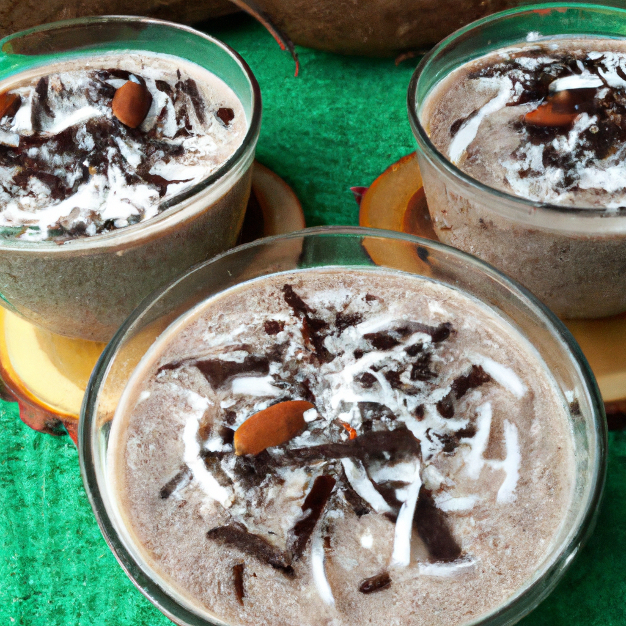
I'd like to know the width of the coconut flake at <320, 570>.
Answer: 0.3 cm
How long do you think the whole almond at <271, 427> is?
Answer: 2.4 cm
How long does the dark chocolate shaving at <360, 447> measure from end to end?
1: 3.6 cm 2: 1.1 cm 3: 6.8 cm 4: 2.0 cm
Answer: 1
